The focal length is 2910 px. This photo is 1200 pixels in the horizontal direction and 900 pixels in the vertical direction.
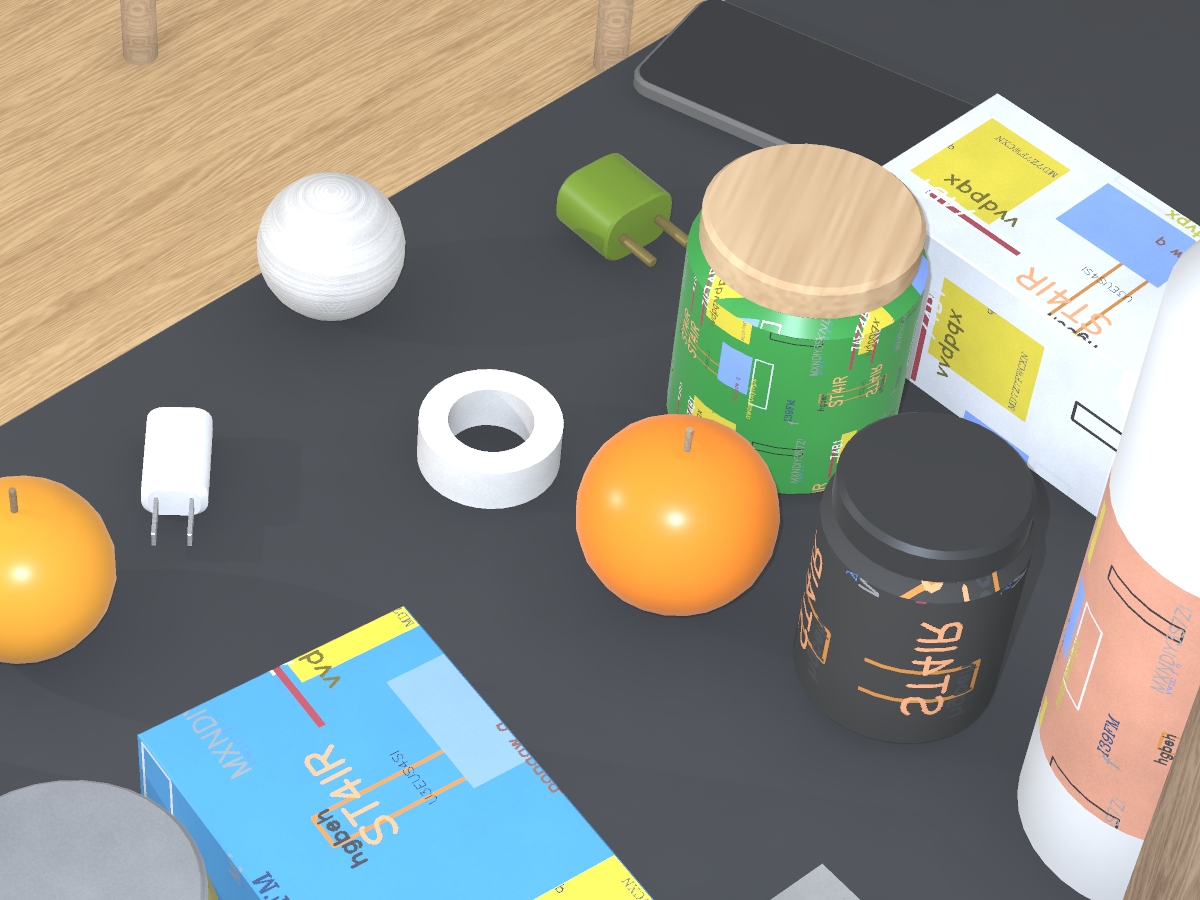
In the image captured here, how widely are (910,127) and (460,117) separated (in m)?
1.129

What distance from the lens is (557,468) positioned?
1077 mm

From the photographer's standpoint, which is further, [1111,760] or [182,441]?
[182,441]

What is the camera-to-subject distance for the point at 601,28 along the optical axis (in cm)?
233.8

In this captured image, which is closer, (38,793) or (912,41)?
(38,793)

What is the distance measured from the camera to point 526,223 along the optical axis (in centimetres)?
117.4

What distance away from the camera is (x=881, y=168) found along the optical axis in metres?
1.052

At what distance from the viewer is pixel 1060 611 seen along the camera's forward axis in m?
1.052

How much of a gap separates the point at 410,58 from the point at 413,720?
1.508 metres

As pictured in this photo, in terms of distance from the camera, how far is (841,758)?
3.275ft

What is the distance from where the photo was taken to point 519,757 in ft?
2.972

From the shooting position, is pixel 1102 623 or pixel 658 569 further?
pixel 658 569

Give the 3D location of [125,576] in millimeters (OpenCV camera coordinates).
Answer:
(-168, 45, 1030)

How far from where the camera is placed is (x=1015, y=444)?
1.099 meters

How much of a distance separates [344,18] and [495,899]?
1.610 m

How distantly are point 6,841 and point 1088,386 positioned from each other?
44.1 cm

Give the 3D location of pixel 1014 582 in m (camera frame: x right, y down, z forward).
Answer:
(0.136, 0.044, 0.955)

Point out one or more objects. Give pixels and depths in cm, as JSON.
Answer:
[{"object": "charger", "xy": [616, 208], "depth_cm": 114.6}]
